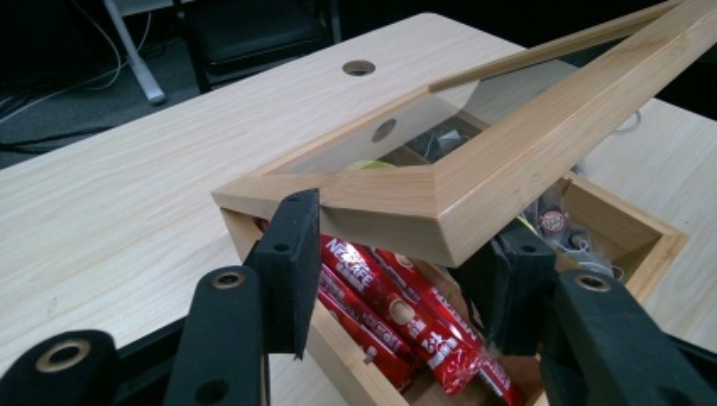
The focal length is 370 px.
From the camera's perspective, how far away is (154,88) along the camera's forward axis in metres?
1.653

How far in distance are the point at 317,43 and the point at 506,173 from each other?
46.44 inches

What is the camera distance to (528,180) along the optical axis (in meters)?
0.084

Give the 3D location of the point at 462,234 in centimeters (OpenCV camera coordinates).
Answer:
(2.2, 0.7, 7.7)

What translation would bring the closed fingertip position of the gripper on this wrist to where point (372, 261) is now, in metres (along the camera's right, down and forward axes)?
(-0.001, 0.028, 0.111)

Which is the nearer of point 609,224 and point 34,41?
point 609,224

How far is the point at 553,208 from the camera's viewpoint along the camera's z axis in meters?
0.285

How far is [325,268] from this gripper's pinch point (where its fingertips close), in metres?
0.126

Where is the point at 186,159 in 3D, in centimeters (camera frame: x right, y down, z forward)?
(-19.2, -4.9, 41.0)

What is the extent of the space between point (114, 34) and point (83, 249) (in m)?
1.931

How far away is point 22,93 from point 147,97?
1.978ft

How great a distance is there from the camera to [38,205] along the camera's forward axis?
1.195 feet

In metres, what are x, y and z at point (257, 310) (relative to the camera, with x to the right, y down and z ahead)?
(-0.017, 0.018, 0.062)

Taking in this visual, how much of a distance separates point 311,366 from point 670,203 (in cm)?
37.6

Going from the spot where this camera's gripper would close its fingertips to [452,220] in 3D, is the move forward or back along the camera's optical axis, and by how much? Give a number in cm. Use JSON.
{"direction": "back", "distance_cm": 3.8}

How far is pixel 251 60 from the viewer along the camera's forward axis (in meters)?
1.087

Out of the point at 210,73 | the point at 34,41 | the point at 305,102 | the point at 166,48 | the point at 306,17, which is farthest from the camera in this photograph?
the point at 166,48

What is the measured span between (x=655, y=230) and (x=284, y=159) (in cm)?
26.6

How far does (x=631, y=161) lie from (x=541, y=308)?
432 mm

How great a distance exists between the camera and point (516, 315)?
0.073m

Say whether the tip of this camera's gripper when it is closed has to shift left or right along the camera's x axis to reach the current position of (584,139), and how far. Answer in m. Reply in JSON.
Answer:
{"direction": "right", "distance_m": 0.048}

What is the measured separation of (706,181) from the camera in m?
0.382

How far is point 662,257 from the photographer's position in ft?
0.763

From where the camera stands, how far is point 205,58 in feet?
3.472

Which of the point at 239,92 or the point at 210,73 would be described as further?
the point at 210,73

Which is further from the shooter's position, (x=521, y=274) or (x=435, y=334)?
(x=435, y=334)

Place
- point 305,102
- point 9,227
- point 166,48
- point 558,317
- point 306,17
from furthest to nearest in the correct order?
point 166,48 > point 306,17 > point 305,102 > point 9,227 > point 558,317
